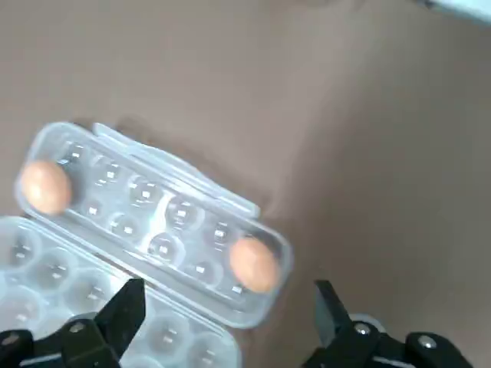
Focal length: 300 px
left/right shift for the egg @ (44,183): 20.1cm left.
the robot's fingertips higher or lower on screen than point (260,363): Higher.
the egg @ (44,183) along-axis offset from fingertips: 14.9cm.
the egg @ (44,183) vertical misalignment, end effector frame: 3.6cm up.
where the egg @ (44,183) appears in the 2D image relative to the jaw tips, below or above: Above.
